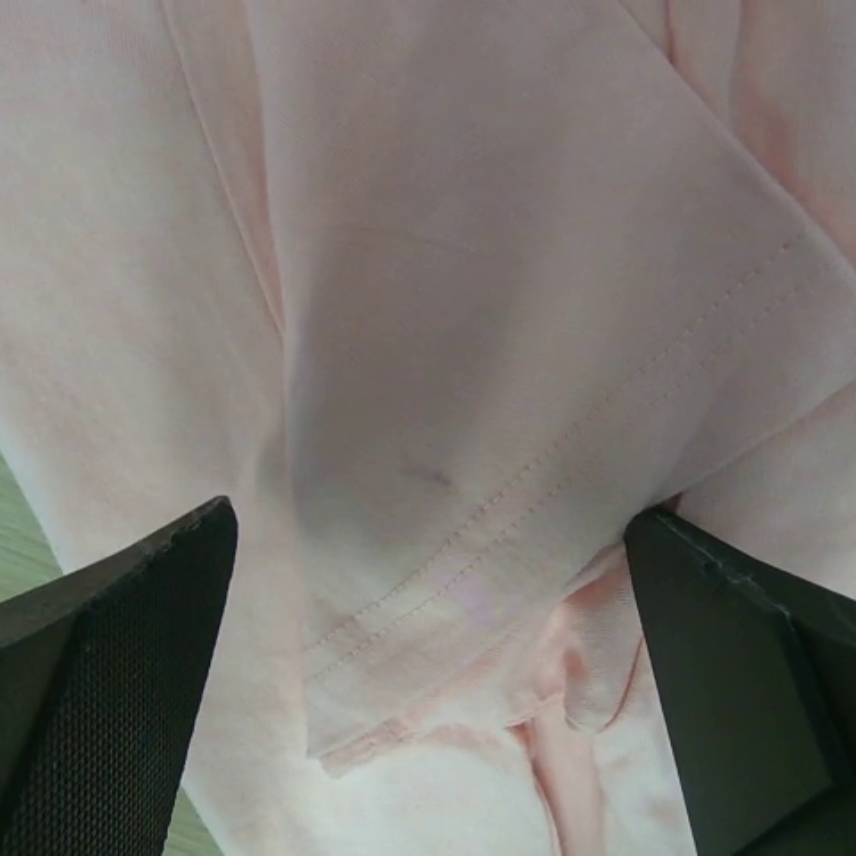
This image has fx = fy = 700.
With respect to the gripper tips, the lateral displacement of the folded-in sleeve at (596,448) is 1.2 in right.
